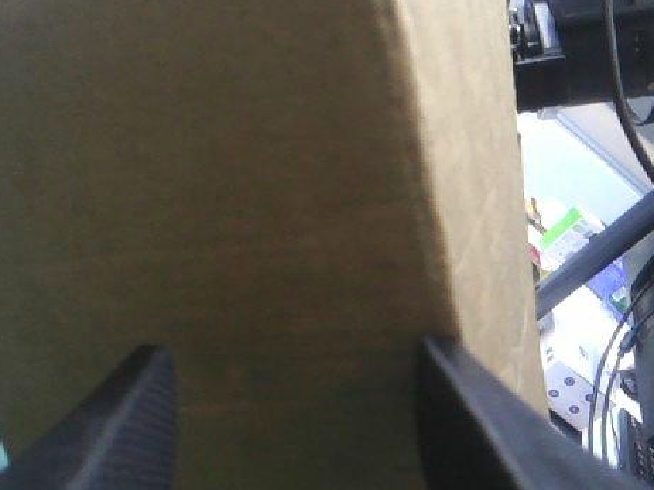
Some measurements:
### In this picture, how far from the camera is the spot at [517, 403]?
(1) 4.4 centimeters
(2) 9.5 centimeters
2

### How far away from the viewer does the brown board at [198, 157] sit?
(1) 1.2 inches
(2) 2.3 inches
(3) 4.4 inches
3

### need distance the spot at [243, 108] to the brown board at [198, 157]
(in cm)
1.2 centimeters

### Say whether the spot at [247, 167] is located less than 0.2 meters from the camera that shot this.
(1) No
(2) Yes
2

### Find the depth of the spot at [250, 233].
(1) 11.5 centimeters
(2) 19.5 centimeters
1

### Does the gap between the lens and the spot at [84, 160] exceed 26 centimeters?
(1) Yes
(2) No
2

